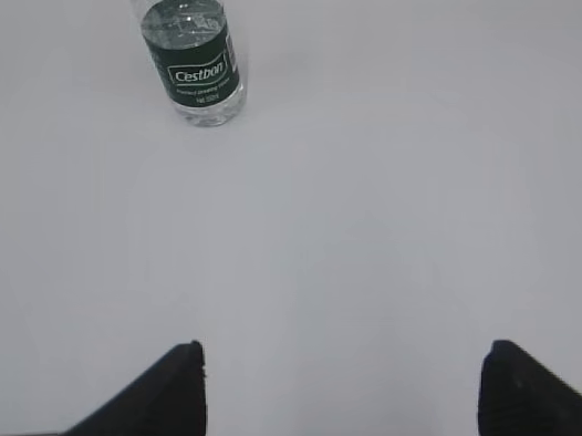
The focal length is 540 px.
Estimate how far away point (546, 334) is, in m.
0.346
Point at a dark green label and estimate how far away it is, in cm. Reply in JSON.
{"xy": [199, 76], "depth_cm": 38.8}
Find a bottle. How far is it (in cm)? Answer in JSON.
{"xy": [184, 32], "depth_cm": 36.2}
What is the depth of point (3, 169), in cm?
41.7
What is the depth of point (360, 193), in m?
0.403
